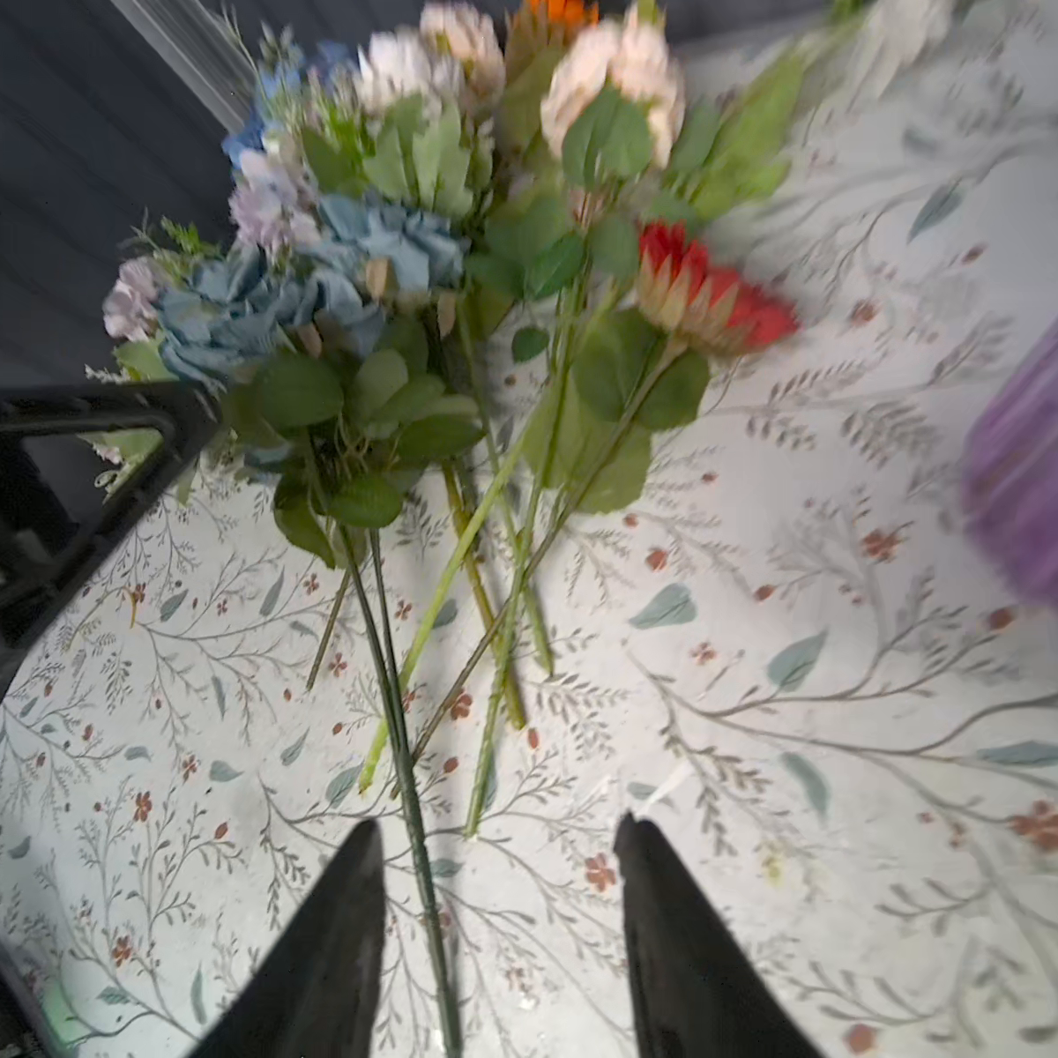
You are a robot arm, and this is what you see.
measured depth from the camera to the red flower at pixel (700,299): 0.276 meters
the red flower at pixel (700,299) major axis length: 0.072 meters
